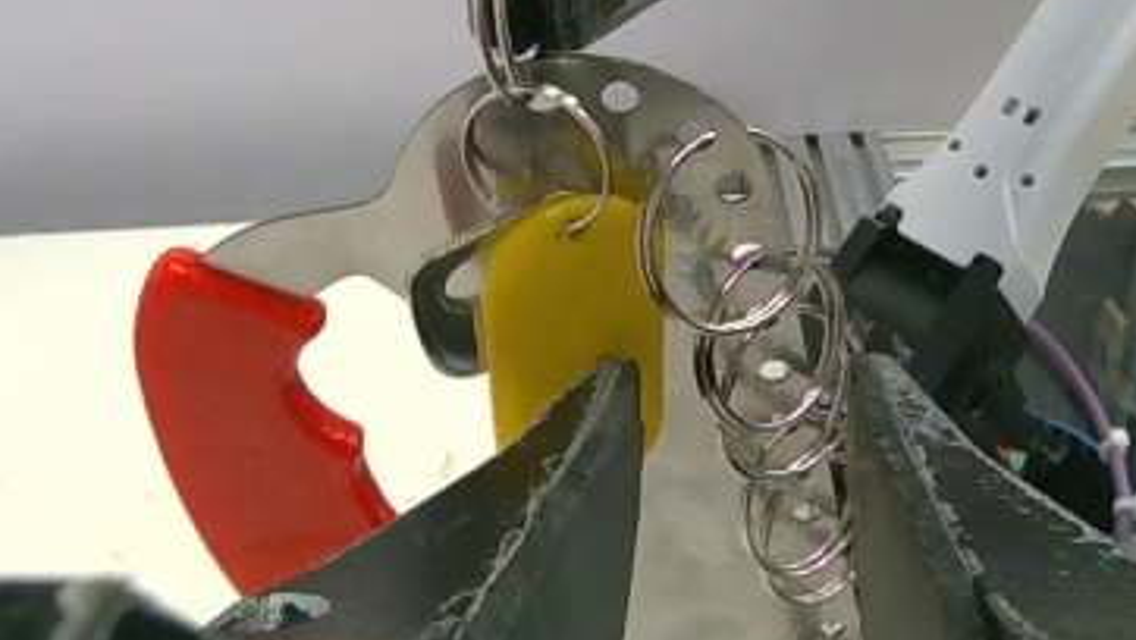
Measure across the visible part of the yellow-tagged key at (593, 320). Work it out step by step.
Physical size: about 2.1 cm
Endpoints: (478, 318), (660, 322)
Size in pixels = sqrt((660 - 478)^2 + (322 - 318)^2) = 182 px
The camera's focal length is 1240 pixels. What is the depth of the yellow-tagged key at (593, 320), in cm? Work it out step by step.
Depth = focal length * physical size / size in pixels = 1240 * 2.1 / 182 = 14.3 cm
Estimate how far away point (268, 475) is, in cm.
15.6
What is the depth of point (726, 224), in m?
0.140
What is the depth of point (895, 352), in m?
0.453
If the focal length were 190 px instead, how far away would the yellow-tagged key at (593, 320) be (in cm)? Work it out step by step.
Depth = focal length * physical size / size in pixels = 190 * 2.1 / 182 = 2.2 cm
